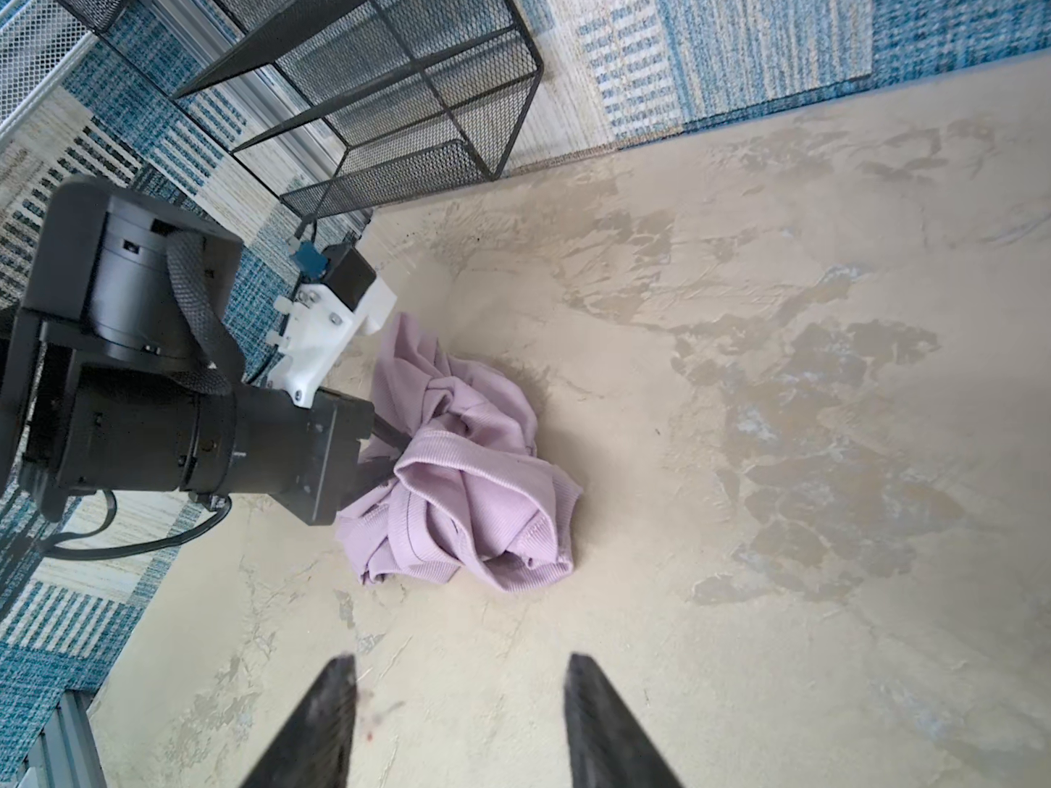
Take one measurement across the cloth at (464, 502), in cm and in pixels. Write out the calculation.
True span ≈ 15.6 cm
Edges: (445, 581), (498, 371)
Apparent span = √((498 − 445)² + (581 − 371)²) = 217 px
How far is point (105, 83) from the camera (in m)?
0.555
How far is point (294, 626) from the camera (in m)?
0.421
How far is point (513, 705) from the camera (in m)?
0.283
